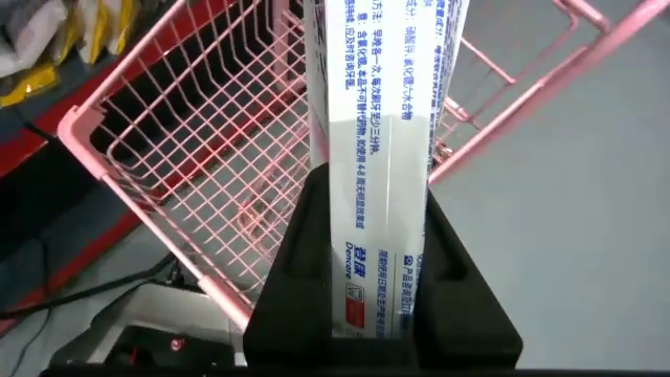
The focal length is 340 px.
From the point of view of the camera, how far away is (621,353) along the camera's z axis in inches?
39.00

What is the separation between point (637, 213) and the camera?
3.439 ft

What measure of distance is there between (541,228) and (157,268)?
116.0 centimetres

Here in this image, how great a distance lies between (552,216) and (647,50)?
2.123ft

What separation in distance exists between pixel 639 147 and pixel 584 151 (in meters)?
0.18

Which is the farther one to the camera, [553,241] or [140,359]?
[553,241]

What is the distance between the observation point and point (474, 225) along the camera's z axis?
3.407 feet

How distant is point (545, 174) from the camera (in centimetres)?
106.4

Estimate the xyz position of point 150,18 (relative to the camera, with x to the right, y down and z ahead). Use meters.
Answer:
(-0.325, -0.307, 0.624)

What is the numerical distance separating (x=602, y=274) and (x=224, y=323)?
42.47 inches

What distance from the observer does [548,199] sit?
105.3cm

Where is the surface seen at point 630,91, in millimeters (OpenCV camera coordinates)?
(969, -311, 1101)

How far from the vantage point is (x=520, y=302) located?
1.01 m

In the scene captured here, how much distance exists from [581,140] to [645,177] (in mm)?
223

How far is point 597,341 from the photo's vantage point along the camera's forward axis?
3.260 feet

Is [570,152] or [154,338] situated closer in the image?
[154,338]

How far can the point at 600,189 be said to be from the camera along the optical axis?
1060 mm

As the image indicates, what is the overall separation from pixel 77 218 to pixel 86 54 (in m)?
0.60

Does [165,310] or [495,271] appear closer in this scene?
[165,310]

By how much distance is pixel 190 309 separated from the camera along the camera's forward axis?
0.78 metres

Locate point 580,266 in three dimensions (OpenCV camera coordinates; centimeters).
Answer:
(74.9, 23.4, 102.3)
